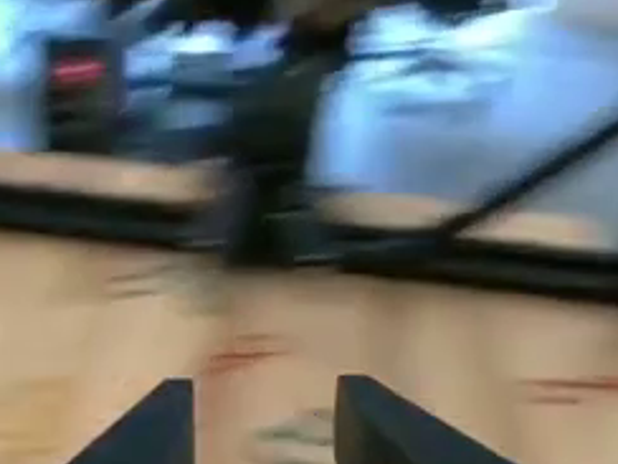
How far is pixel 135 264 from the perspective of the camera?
757 millimetres

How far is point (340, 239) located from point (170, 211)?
173mm

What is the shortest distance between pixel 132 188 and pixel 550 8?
3.56 meters

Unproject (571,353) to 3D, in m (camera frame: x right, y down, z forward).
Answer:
(0.222, 0.106, 0.737)

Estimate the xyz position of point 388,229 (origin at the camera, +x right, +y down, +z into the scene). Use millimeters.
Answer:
(77, -2, 844)

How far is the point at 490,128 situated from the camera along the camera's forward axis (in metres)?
3.46

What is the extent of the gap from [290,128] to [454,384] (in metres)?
0.26

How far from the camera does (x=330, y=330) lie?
708mm

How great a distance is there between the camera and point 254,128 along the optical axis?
2.373ft

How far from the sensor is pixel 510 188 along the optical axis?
2.587 feet

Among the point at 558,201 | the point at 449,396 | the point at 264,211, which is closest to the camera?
the point at 449,396

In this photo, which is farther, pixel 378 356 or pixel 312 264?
pixel 312 264

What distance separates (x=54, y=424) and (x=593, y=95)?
3619 millimetres

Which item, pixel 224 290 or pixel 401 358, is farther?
pixel 224 290

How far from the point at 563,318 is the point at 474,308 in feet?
0.27

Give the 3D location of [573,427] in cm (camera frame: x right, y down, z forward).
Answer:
(19.7, 14.8, 64.4)

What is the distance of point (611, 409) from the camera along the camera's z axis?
671mm

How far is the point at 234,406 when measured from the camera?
0.60 m

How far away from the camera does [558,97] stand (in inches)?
148.63

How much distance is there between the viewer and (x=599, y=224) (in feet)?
3.12

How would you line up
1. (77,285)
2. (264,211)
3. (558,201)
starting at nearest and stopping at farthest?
(77,285), (264,211), (558,201)

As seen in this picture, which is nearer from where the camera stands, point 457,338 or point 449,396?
point 449,396

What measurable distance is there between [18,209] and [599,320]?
22.10 inches
